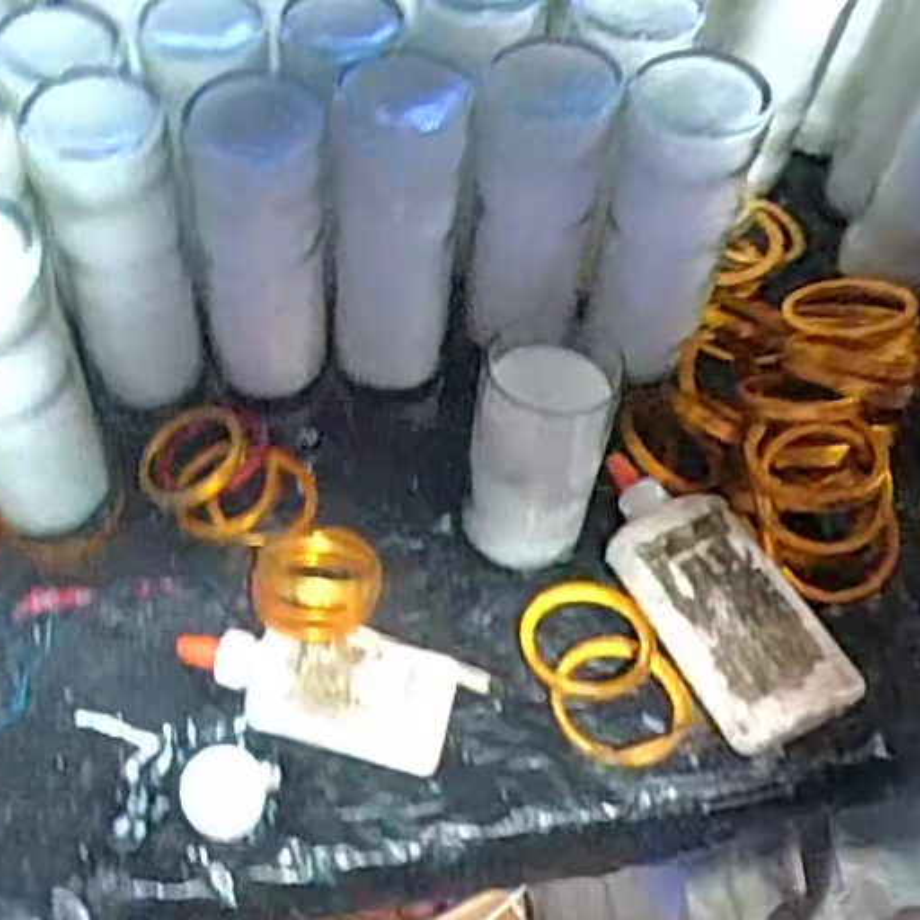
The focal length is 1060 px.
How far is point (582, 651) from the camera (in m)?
0.555
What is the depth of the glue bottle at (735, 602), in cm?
56.8
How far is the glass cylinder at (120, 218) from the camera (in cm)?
57.4
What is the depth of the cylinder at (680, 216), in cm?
59.9
